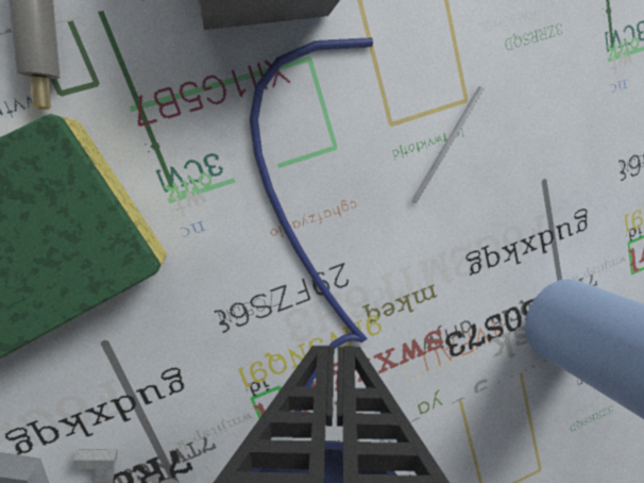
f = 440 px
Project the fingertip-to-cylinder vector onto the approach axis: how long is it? 42 millimeters
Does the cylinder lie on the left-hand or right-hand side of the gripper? right
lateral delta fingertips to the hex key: left: 99 millimeters
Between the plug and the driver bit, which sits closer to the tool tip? the driver bit
